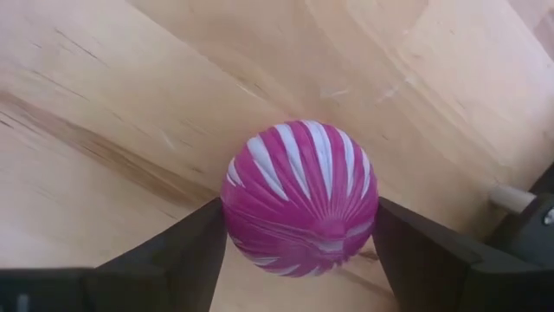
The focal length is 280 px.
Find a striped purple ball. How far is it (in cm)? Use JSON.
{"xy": [299, 191], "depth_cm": 8.4}
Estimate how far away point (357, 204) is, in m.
0.09
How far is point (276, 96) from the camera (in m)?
0.11
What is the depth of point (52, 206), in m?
0.11
